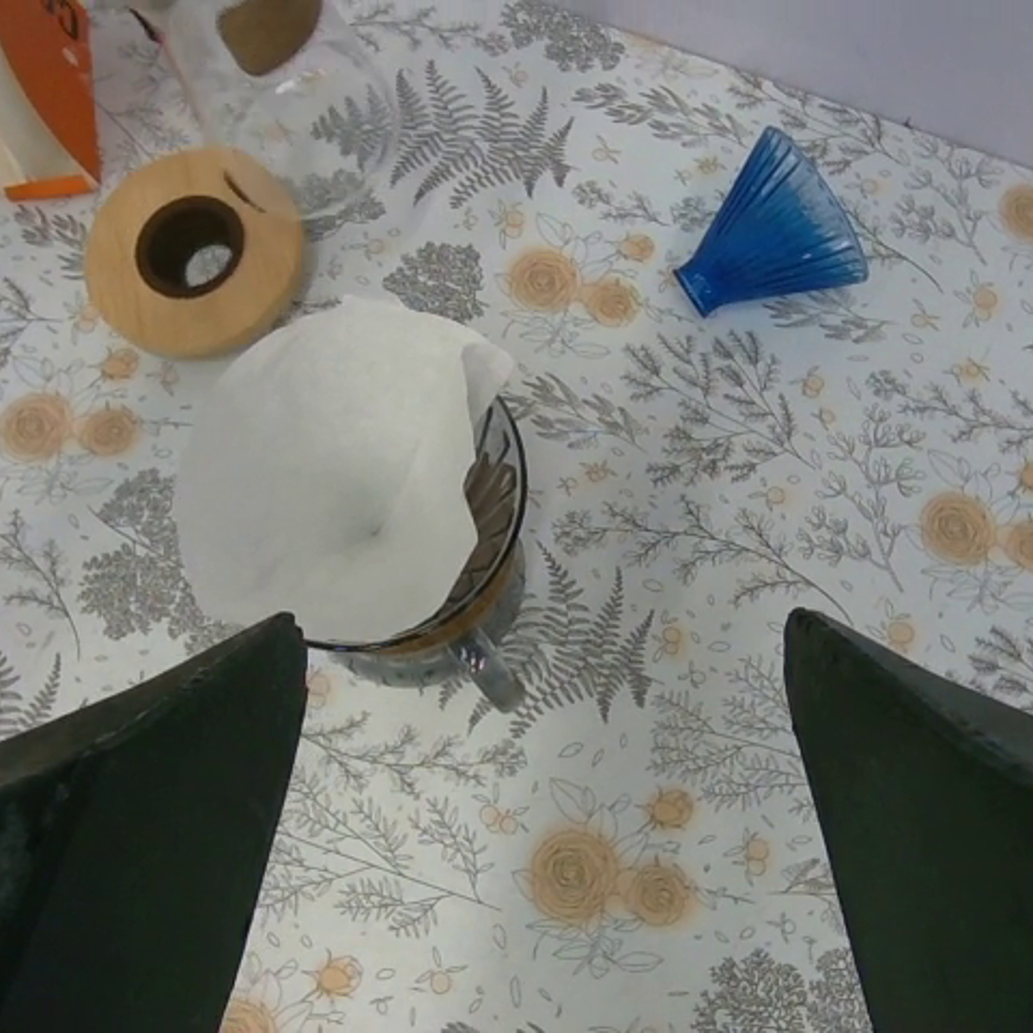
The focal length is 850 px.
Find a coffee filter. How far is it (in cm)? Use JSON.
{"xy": [319, 493], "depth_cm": 30.2}
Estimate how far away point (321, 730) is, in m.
0.415
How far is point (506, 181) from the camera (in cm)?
49.3
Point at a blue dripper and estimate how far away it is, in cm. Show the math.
Position in the image: (784, 237)
Edge pixels: (687, 290), (832, 193)
Apparent span = √((832 - 687)² + (290 - 193)²) = 174 px
Real span ≈ 8.4 cm
Depth = focal length · real span / apparent span = 850 · 8.4 / 174 = 41.0 cm
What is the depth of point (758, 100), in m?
0.510
